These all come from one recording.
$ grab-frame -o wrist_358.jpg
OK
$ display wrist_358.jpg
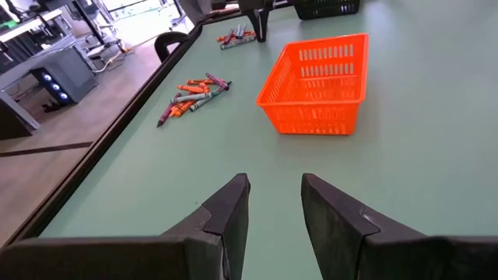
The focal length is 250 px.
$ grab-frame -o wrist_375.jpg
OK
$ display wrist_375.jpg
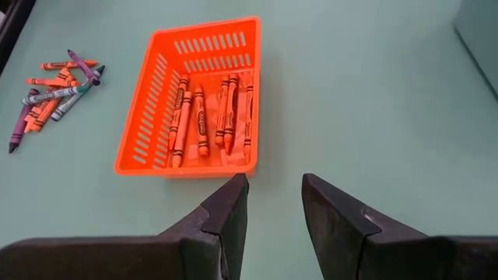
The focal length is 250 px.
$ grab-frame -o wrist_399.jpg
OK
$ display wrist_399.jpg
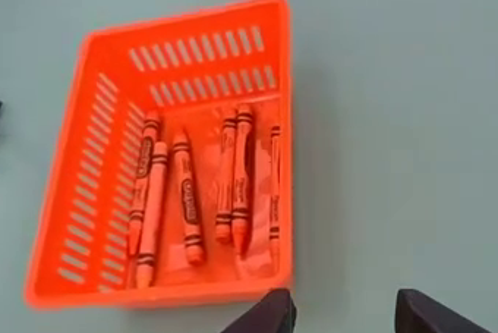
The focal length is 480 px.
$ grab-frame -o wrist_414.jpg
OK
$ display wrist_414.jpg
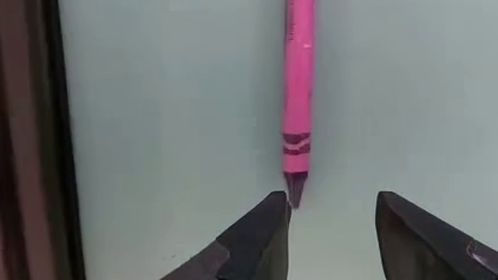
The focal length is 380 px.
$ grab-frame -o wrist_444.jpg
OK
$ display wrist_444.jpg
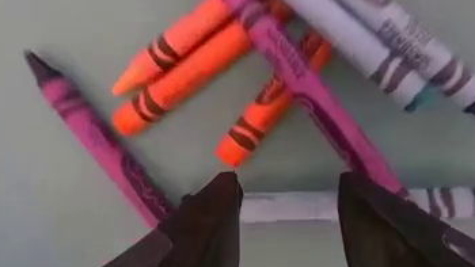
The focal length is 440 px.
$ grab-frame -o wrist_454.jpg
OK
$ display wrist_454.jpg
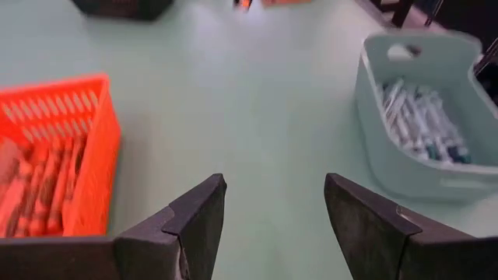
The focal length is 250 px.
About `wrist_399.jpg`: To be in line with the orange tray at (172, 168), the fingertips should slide 3 in to the left.
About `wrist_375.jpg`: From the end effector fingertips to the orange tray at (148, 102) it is 7 in.
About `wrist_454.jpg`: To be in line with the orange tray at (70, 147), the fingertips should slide 7 in to the left.
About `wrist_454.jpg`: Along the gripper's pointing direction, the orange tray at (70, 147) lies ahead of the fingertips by 4 in.
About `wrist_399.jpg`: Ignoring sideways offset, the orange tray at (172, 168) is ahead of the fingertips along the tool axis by 7 in.
